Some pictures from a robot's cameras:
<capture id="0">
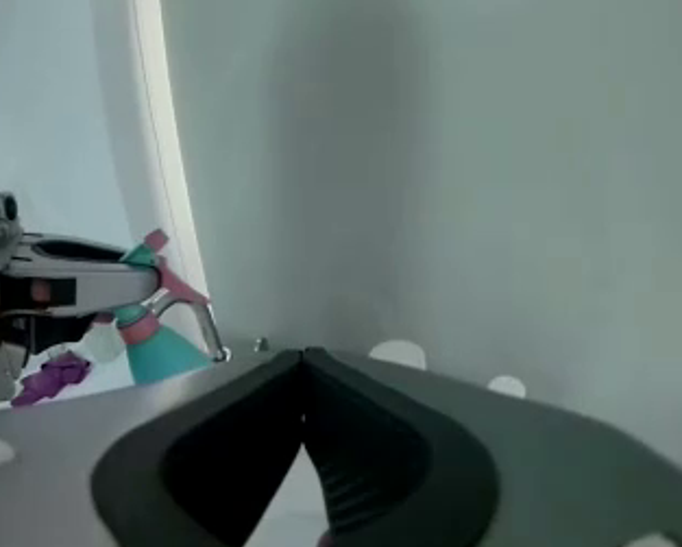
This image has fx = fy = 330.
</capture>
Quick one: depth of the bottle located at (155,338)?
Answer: It's roughly 235 mm from the lens.
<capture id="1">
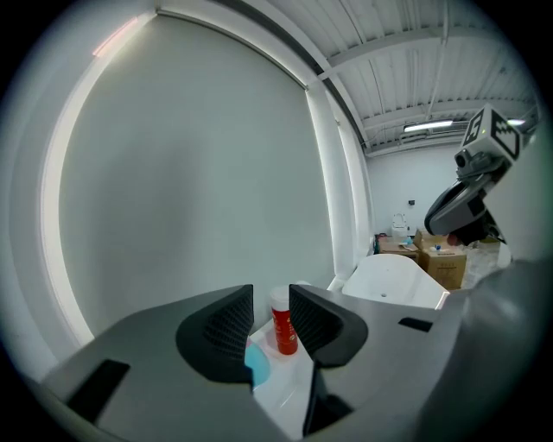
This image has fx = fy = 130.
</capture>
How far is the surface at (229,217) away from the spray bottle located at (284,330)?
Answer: Around 382 mm, point to point.
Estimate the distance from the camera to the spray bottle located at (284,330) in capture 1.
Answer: Around 270 mm.
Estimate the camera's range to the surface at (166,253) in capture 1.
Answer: The camera is 295 mm from the surface at (166,253) in capture 1.
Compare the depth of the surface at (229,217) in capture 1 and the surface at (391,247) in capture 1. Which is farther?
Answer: The surface at (391,247) in capture 1 is deeper.
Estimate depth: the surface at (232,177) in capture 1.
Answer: About 462 mm.
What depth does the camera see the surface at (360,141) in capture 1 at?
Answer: Its depth is about 2611 mm.
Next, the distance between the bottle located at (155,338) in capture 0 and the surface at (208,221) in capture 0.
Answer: About 511 mm.
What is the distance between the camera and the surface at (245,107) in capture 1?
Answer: Somewhere near 515 mm.
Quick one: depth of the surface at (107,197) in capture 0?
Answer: Somewhere near 599 mm.
